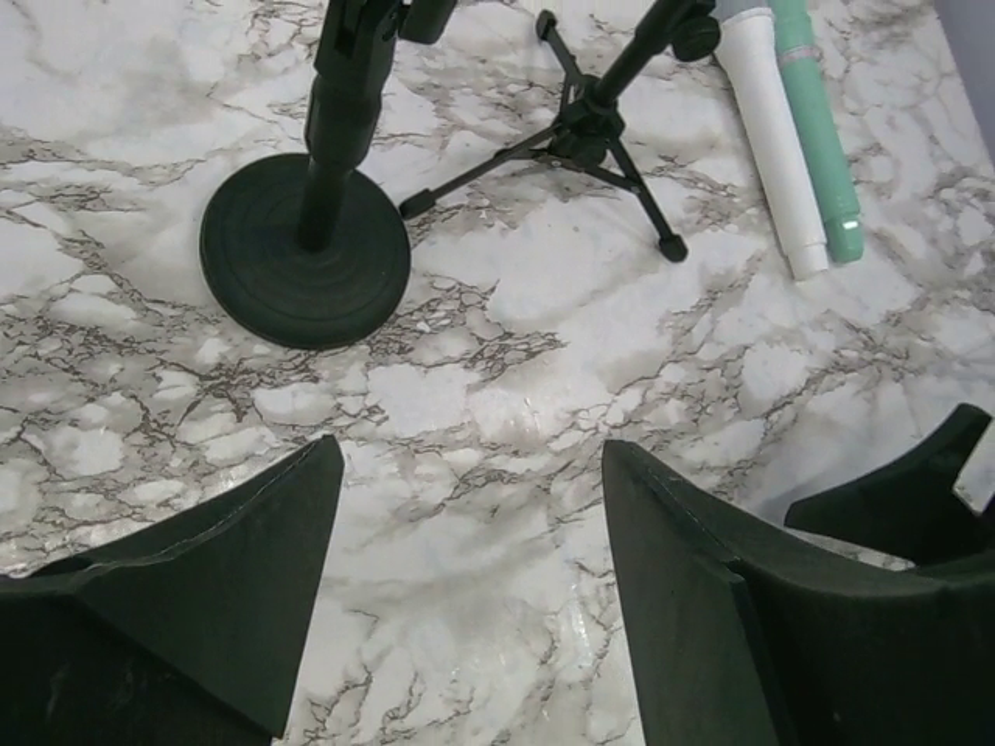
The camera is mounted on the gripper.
### In the picture, does the path from the black round-base stand at (322, 299) to the clip stand at (588, 125) go down or up?
up

### Horizontally, is the gripper to the left or right of the black round-base stand at (322, 299) in the frame?
right

### Which way must the clip stand at (588, 125) move to reach the black round-base stand at (322, 299), left or right?
left

